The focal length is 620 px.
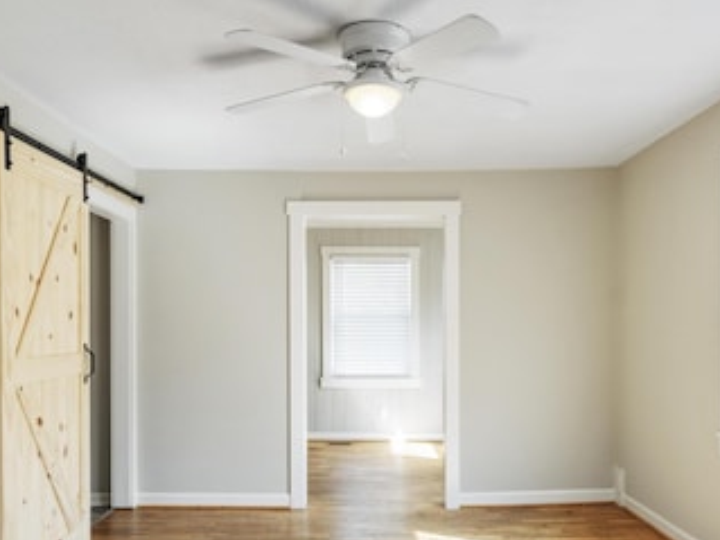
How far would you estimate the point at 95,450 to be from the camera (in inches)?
188

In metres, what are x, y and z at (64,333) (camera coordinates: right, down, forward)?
(-1.69, 0.38, 3.51)

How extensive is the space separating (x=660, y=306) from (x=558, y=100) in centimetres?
157

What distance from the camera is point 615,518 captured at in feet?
13.5

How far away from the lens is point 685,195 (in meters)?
3.76

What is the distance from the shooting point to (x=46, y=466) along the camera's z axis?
3249 millimetres

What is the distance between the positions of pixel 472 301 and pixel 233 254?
6.08 feet

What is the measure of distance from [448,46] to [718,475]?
2.70m

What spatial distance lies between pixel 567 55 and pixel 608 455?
310 centimetres

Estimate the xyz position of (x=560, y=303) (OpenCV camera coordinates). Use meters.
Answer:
(1.54, 0.28, 4.69)

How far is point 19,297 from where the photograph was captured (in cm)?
305

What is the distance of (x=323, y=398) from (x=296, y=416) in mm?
2950

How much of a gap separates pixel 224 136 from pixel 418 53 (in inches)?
77.1

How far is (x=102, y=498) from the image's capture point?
4.67 metres

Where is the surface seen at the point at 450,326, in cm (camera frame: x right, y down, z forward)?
(69, 45, 465)

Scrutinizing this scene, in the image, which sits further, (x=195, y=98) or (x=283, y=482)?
(x=283, y=482)

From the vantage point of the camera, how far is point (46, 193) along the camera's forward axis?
3.39 m

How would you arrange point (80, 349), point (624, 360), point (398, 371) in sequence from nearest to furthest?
point (80, 349), point (624, 360), point (398, 371)

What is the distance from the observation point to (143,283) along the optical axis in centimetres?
468

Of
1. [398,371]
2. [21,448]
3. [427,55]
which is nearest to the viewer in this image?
[427,55]

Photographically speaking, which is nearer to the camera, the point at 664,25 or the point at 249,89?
the point at 664,25

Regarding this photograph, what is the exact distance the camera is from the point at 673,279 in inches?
151

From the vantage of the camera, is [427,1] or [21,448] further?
[21,448]
